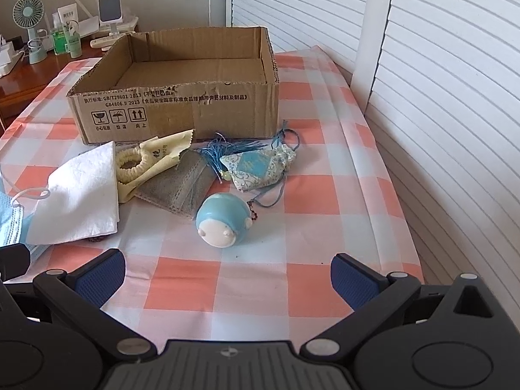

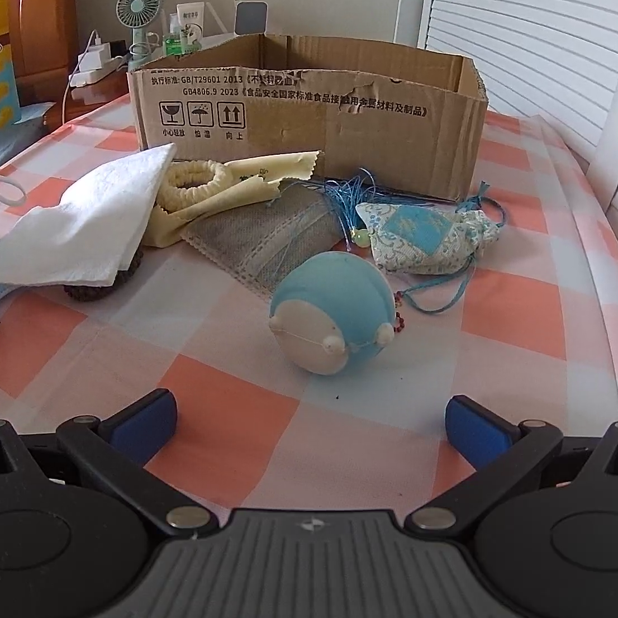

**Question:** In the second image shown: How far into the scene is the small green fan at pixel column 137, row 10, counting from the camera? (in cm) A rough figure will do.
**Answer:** approx. 67 centimeters

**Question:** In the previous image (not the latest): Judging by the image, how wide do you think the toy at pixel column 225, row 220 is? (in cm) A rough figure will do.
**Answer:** approx. 5 centimeters

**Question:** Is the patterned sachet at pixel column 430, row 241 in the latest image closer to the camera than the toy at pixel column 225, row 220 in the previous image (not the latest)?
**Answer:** yes

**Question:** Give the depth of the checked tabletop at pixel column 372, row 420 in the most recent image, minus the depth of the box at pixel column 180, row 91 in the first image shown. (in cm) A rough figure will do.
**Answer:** -19 centimeters

